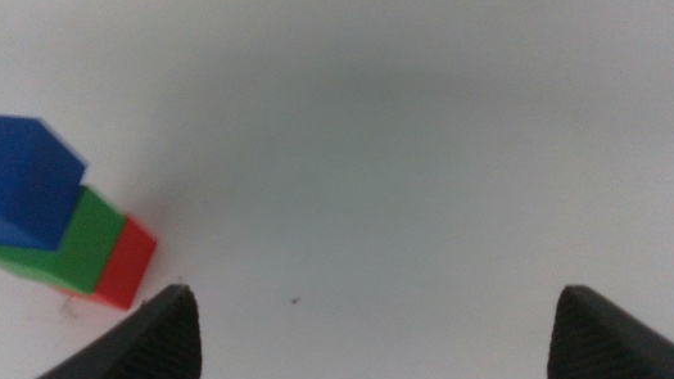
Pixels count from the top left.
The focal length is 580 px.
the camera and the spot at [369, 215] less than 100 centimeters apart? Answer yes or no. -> yes
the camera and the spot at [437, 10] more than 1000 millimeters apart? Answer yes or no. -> no
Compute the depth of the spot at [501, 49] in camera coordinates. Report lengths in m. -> about 0.471 meters
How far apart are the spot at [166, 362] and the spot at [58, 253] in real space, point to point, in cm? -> about 23.3 centimeters
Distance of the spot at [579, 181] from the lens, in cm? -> about 41.8 centimeters
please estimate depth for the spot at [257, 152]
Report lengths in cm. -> about 43.8 centimeters
